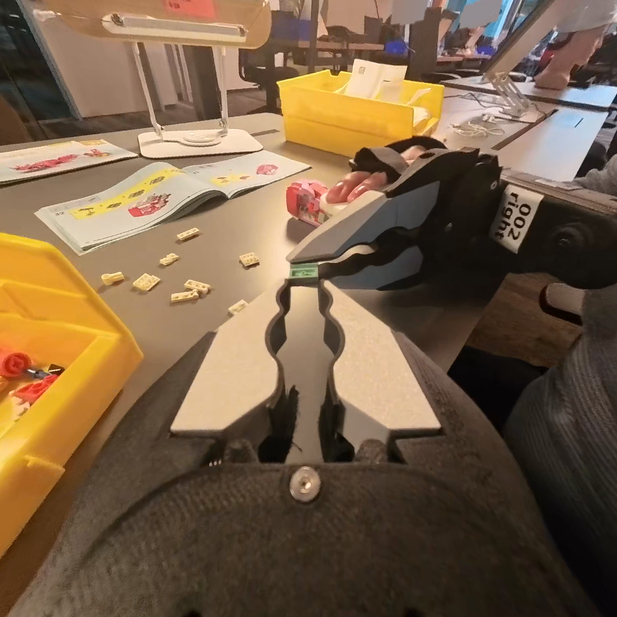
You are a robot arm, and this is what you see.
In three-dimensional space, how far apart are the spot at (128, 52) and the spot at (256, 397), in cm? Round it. 462cm
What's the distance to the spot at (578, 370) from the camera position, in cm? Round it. 20cm
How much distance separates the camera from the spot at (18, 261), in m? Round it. 0.12m
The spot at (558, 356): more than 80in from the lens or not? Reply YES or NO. NO
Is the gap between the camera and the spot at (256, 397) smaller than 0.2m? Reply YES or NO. YES
